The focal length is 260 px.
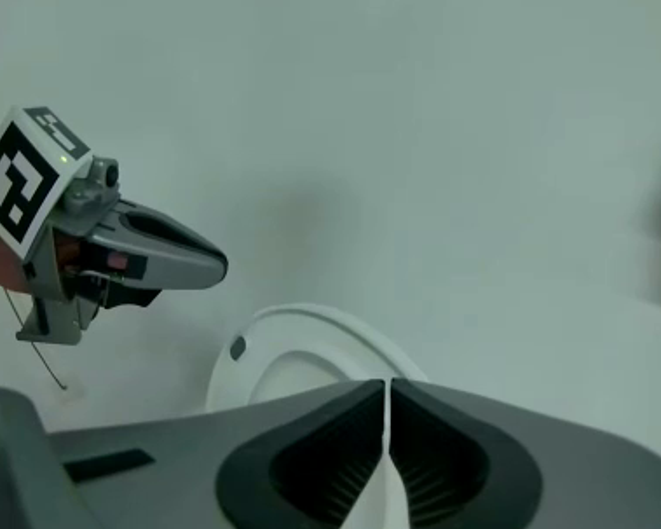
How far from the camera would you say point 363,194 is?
520 millimetres

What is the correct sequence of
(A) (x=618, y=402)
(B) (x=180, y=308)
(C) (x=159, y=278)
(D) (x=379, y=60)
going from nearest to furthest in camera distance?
(C) (x=159, y=278) < (A) (x=618, y=402) < (D) (x=379, y=60) < (B) (x=180, y=308)

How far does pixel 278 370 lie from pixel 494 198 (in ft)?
1.297

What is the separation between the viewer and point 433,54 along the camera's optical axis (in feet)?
1.216

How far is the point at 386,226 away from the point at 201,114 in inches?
23.92

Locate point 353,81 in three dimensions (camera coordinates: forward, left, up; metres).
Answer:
(0.491, -0.032, 0.388)

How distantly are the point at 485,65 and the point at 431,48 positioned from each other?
0.112 meters

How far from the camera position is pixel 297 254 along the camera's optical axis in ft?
2.243

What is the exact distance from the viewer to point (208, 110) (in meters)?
0.675

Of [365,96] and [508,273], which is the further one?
[365,96]

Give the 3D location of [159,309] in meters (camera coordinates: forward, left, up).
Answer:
(0.734, 0.501, -0.131)

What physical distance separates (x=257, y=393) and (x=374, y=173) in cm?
42.1

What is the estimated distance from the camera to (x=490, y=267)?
37.6cm

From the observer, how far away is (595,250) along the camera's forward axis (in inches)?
10.24

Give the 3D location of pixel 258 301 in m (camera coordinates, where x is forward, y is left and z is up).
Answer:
(0.845, 0.227, -0.115)

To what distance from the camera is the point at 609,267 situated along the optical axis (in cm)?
24.8

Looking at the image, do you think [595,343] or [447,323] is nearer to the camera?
[595,343]

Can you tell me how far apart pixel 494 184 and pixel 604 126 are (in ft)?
0.639

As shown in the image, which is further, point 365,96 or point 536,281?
point 365,96

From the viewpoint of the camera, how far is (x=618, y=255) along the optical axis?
9.34 inches

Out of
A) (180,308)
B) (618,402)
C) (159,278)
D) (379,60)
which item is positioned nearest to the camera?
(159,278)

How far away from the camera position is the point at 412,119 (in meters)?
0.422

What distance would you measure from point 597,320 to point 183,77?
1.043 meters
